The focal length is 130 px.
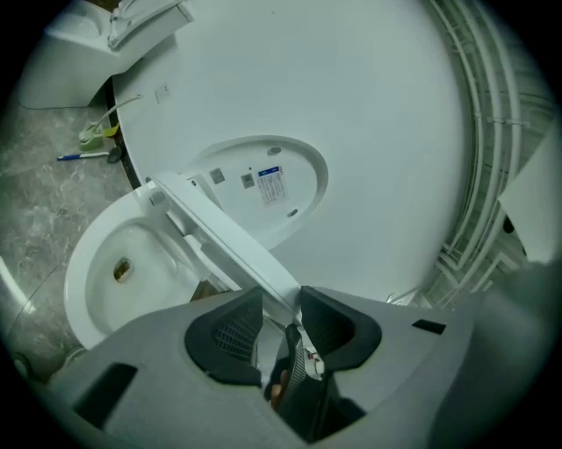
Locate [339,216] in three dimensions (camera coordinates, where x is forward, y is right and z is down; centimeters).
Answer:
(63.3, 29.3, -3.2)

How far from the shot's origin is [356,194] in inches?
23.02

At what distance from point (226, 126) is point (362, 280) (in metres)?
1.298

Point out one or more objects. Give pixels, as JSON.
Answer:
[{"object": "toilet seat", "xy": [223, 232]}, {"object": "bowl", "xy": [81, 279]}]

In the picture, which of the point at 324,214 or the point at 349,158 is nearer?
the point at 349,158

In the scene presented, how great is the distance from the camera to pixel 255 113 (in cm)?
39.5

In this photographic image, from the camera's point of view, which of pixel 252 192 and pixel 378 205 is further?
pixel 378 205

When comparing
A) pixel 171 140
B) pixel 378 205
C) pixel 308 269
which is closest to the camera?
pixel 171 140

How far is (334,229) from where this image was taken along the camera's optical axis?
667 mm

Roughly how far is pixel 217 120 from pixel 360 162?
605mm

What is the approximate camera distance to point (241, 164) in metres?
0.423

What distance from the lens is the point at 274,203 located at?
52.2 centimetres

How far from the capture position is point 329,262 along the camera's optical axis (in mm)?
784

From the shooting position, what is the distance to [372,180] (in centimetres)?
55.8

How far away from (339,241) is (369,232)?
204mm

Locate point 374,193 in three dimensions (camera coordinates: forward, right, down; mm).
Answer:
(592, 481, -150)

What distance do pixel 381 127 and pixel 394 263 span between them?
3.473ft

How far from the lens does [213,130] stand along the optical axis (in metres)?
0.392
